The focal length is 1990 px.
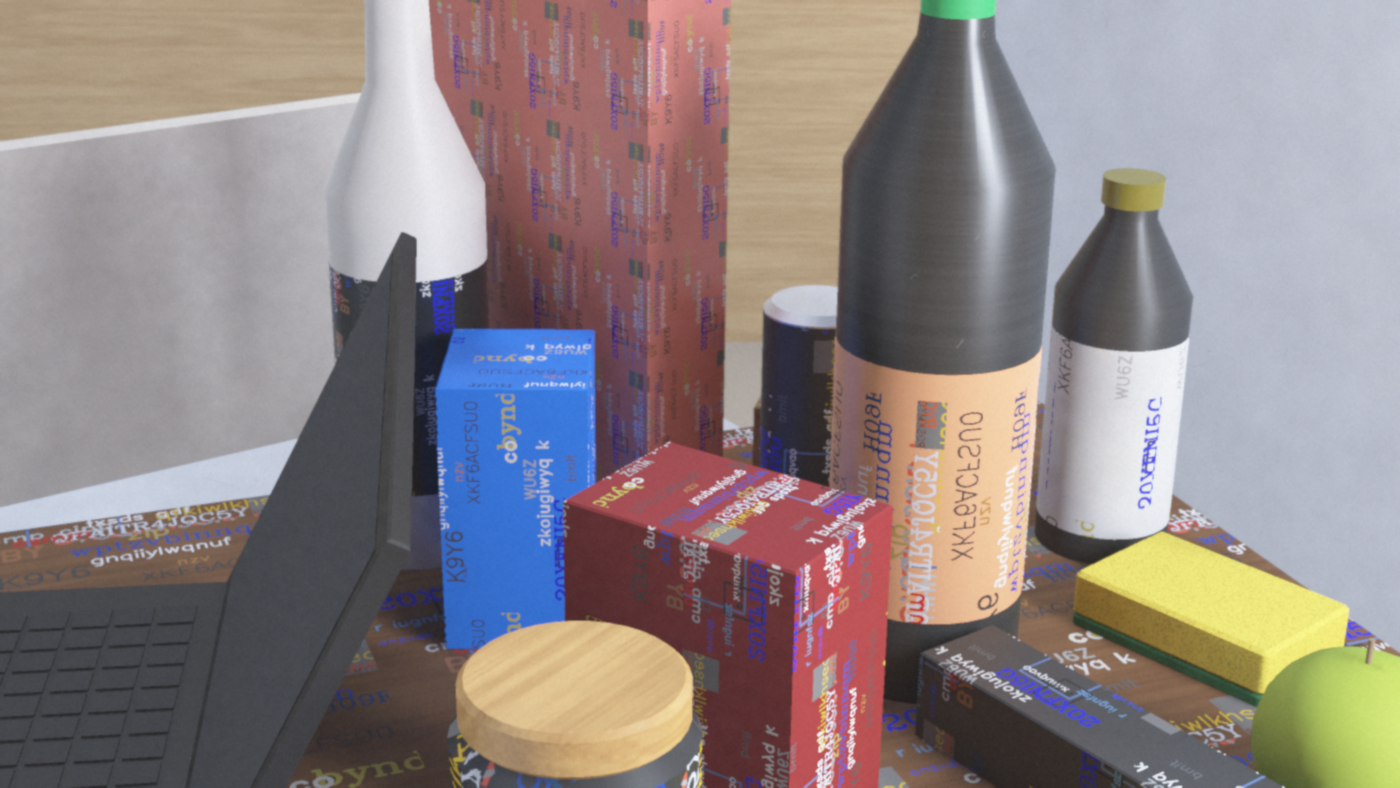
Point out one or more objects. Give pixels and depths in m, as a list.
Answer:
- box (510,474): 0.879 m

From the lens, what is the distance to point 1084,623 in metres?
0.934

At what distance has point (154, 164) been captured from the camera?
118.0cm

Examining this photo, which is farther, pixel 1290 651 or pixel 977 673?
pixel 1290 651

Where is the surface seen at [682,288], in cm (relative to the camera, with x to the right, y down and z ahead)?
(-0.8, -5.0, 94.8)

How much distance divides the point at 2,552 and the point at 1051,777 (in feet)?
1.767

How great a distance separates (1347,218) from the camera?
115.0 centimetres

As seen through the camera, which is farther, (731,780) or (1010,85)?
(1010,85)

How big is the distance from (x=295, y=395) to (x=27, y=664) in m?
0.432

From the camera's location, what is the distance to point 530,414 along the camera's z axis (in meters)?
0.868

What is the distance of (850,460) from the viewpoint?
850mm

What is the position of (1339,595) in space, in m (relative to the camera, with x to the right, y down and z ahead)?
(0.390, 0.123, 1.212)

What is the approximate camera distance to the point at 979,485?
2.739ft

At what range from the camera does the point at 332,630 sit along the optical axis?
62.3cm

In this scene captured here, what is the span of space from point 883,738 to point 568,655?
280 mm

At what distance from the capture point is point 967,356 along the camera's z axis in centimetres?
81.1

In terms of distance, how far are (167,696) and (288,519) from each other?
3.72 inches

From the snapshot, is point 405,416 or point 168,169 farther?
point 168,169
